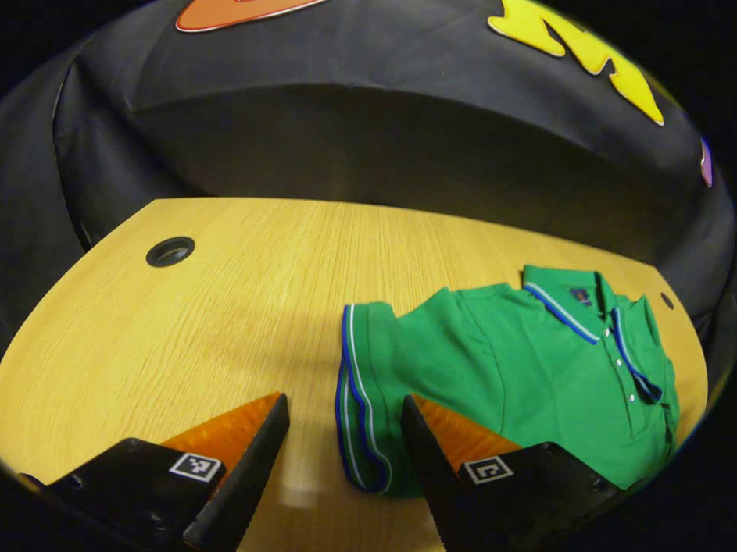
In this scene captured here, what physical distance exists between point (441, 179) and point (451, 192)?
0.023 metres

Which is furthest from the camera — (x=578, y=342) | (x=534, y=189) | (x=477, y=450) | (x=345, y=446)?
(x=534, y=189)

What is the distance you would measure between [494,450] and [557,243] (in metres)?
0.353

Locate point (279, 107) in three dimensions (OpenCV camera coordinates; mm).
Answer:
(-93, -202, 193)

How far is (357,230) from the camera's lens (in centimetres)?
25.6

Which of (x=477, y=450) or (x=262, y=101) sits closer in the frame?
(x=477, y=450)

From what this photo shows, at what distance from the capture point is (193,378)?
0.416 ft

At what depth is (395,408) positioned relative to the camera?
0.130 m

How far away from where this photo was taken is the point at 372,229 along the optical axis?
0.259 metres

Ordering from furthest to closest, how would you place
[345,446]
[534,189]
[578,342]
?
[534,189]
[578,342]
[345,446]

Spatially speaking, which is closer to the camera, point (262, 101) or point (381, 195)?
point (262, 101)

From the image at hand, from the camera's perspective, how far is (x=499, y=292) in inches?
8.23

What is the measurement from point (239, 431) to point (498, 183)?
0.345 m

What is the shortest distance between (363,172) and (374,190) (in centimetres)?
3.1

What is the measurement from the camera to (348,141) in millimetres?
231

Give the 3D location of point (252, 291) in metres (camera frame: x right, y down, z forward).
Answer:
(-0.094, 0.014, 0.187)

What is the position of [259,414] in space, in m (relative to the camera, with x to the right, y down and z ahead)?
(-0.054, 0.078, 0.097)

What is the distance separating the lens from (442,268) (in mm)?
226

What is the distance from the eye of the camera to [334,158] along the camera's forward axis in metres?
0.247

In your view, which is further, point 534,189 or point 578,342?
point 534,189

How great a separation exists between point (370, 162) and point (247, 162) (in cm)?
14.8

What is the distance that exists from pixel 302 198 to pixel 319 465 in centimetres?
31.1

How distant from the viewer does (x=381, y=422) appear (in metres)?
0.122
